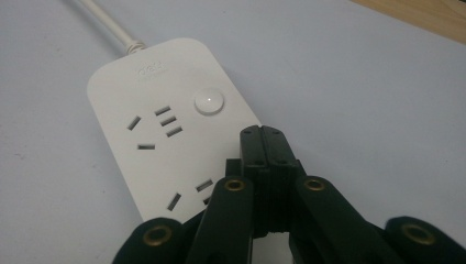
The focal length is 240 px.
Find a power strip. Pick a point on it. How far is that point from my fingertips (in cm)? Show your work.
Where the fingertips would meet: at (251, 145), depth ≈ 11.2 cm
Power strip: at (166, 129), depth ≈ 11.2 cm
Ahead = object depth - fingertip depth = 11.2 - 11.2 = 0.0 cm
Right of the fingertips ≈ -4.0 cm
Down from the fingertips ≈ -0.8 cm
Distance = √(ahead² + right² + down²) = √(0.0² + (-4.0)² + (-0.8)²) = 4.1 cm
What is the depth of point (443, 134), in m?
0.166
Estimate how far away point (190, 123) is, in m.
0.115
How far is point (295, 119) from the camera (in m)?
0.158
